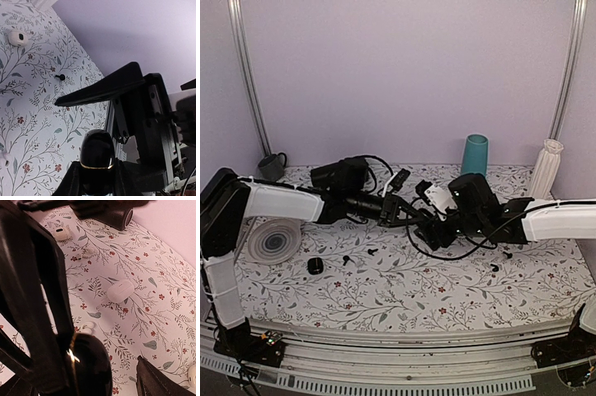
Operator: Work out how far the spot at pixel (113, 243) is from the camera's viewpoint. Round it. Write numbers in words.
Robot: Thirty-eight centimetres.
Operator: From where this photo was taken, how far away is the white case located at (120, 290)? Round it. Write numbers in words.
Robot: Twenty-eight centimetres.
Operator: camera to the spot at pixel (188, 232) distance pls
Round it. Write numbers in words.
Robot: Thirty-six centimetres.
Operator: Depth comparison between the spot at pixel (189, 292) and the spot at pixel (46, 315): which is farther?
Robot: The spot at pixel (189, 292).
Operator: Q: distance between the spot at pixel (140, 272) and the white case located at (120, 290)? Round it. Write numbers in words.
Robot: Eleven centimetres.
